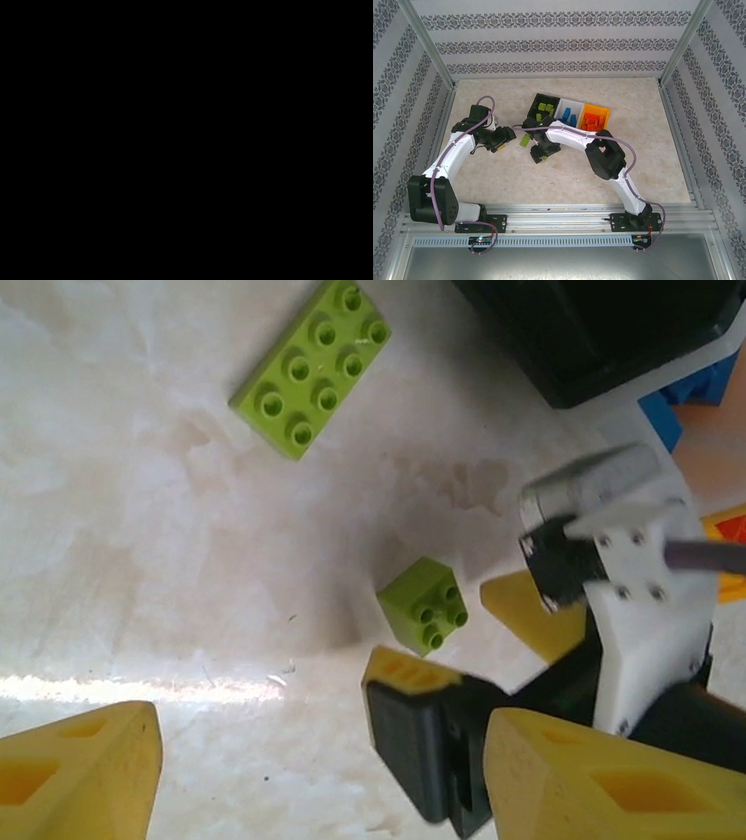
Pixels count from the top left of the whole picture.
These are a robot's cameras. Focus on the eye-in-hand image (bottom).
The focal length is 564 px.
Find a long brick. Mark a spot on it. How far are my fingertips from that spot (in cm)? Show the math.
Where the fingertips would meet: pixel (324, 733), depth ≈ 9.4 cm
Long brick: pixel (311, 364), depth ≈ 20.1 cm
Ahead = object depth - fingertip depth = 20.1 - 9.4 = 10.7 cm
Right of the fingertips ≈ -0.4 cm
Down from the fingertips ≈ -9.2 cm
Total distance = √(ahead² + right² + down²) = √(10.7² + (-0.4)² + (-9.2)²) = 14.1 cm
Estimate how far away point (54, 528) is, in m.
0.180
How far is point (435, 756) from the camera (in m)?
0.189
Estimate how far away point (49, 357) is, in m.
0.167
